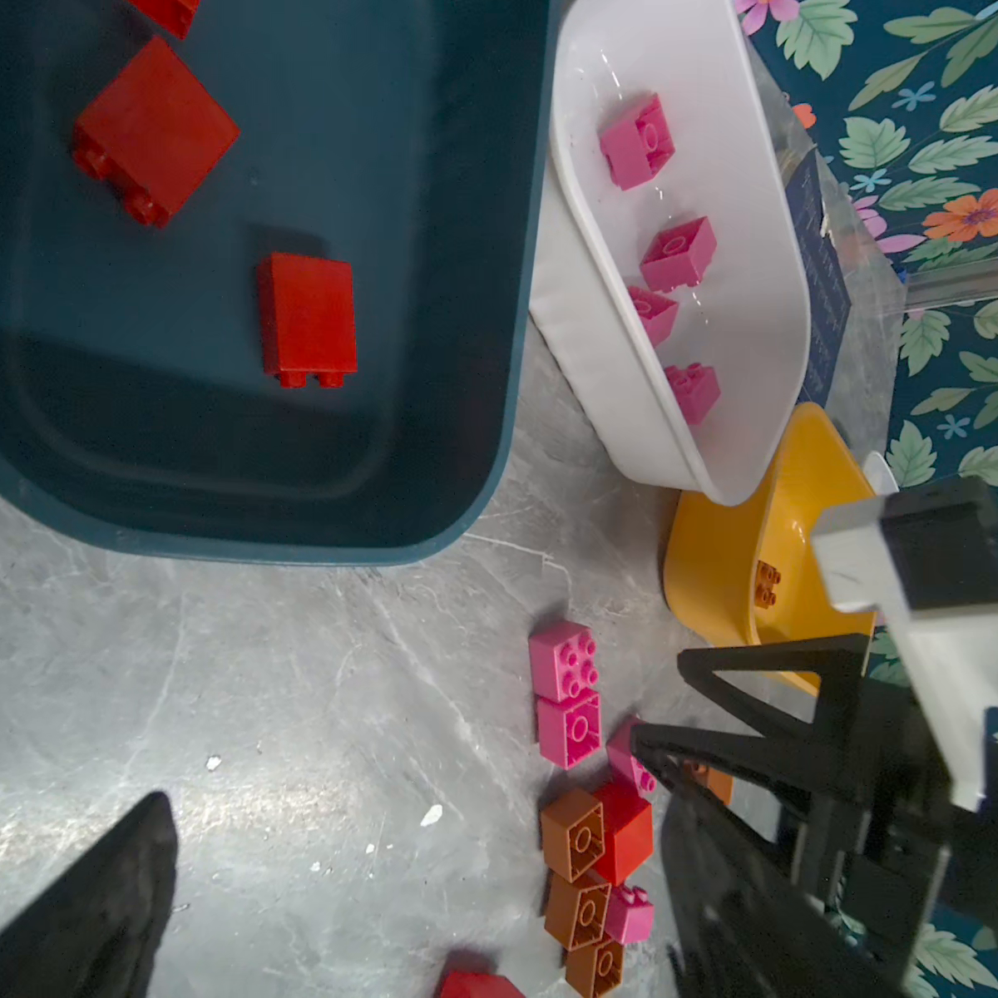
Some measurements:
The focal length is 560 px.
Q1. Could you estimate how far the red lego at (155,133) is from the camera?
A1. Around 6.7 inches

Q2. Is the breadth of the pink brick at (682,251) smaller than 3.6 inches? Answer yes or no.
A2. Yes

